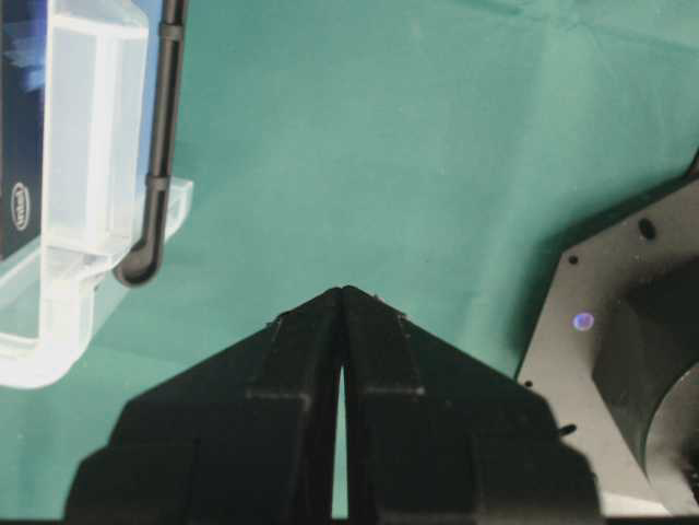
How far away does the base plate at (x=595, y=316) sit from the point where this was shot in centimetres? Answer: 40.1 cm.
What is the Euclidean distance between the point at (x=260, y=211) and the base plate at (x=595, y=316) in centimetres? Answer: 19.8 cm.
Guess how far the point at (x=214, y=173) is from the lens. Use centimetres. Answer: 38.7 cm.
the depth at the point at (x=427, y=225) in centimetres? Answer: 39.5 cm.
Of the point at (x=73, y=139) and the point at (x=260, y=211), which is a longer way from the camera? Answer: The point at (x=260, y=211).
